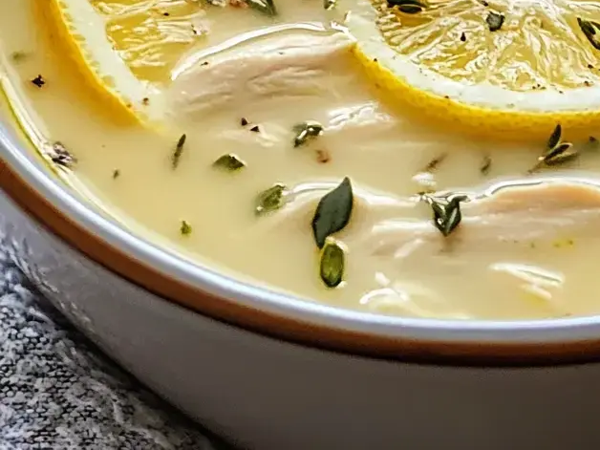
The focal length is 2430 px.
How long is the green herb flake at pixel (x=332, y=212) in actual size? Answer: I'd put the green herb flake at pixel (x=332, y=212) at 1.0 cm.
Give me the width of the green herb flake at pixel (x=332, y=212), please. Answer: About 0.5 cm across.
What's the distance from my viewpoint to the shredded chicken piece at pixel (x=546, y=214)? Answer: Close to 34.0 cm.
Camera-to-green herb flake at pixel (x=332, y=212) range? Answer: It's about 34.1 cm away.
